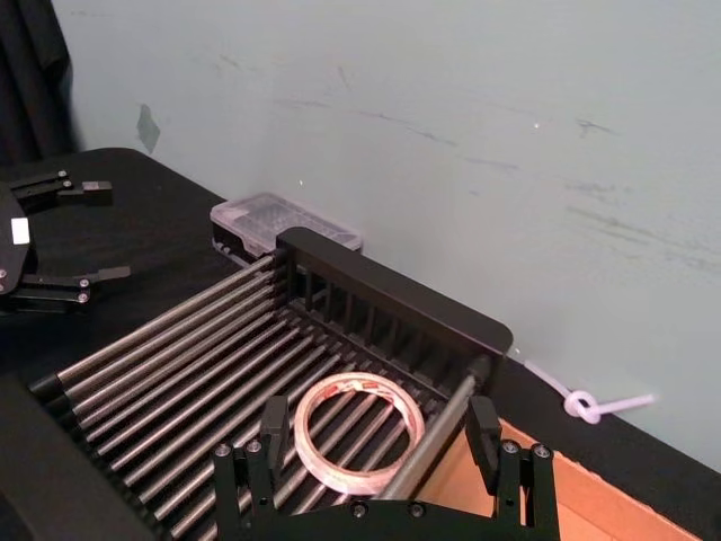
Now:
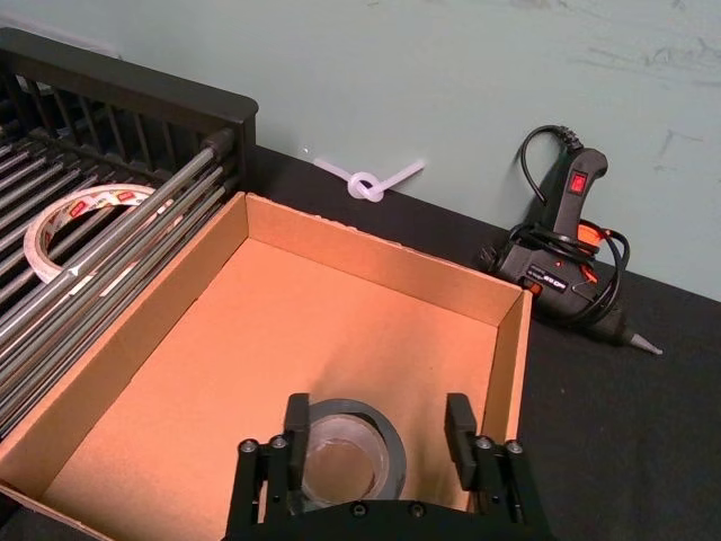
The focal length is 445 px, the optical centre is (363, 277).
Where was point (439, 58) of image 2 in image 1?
[699, 315]
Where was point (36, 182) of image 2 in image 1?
[293, 352]
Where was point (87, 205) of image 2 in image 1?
[337, 389]
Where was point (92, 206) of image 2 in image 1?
[341, 390]
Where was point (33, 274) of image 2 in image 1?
[295, 454]
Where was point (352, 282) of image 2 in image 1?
[580, 524]
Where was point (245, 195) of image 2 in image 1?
hidden
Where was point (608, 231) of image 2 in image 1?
out of view
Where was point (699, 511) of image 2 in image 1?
out of view
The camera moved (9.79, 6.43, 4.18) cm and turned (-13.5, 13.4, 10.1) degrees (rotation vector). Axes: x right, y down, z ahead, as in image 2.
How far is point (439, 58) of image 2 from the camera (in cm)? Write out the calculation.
In image 1: (699, 315)
Lens distortion: small
Without the rotation = (699, 315) rotated by (13.5, -13.4, -10.1) degrees = (556, 167)
Disparity in x = 556 − 439 = 117 px
Pixels from centre = 556 − 363 = 193 px
Depth = (focal length × move right − pixels from centre × move ahead) ÷ disparity = (445 × 9.79 − 193 × 4.18) ÷ 117 = (4356.55 − 806.74) ÷ 117 = 3549.81 ÷ 117 = 30.3 cm
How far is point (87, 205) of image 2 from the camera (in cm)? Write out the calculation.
In image 1: (337, 389)
Lens distortion: small
Without the rotation = (337, 389) rotated by (13.5, -13.4, -10.1) degrees = (243, 296)
Disparity in x = 243 − 87 = 156 px
Pixels from centre = 243 − 363 = -120 px
Depth = (focal length × move right − pixels from centre × move ahead) ÷ disparity = (445 × 9.79 − (-120) × 4.18) ÷ 156 = (4356.55 − (-501.6)) ÷ 156 = 4858.15 ÷ 156 = 31.1 cm
